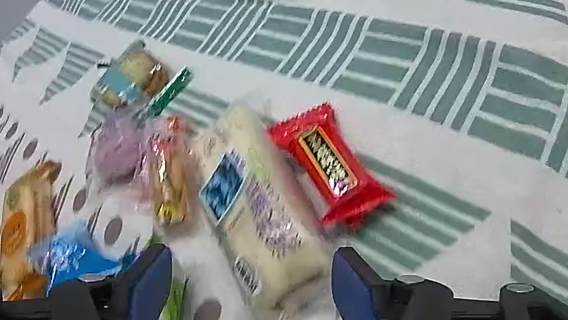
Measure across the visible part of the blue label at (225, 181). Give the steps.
Real size ≈ 3.0 cm
Edges: (207, 210), (240, 160)
Size in the image = √((240 - 207)² + (210 - 160)²) = 60 px
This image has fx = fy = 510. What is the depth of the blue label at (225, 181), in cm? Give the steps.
Depth = focal length · real size / size in the image = 510 · 3.0 / 60 = 25.5 cm
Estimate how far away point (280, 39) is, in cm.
33.0
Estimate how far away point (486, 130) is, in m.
0.22
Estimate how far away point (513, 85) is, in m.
0.22
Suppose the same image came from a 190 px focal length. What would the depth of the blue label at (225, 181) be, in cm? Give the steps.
Depth = focal length · real size / size in the image = 190 · 3.0 / 60 = 9.5 cm
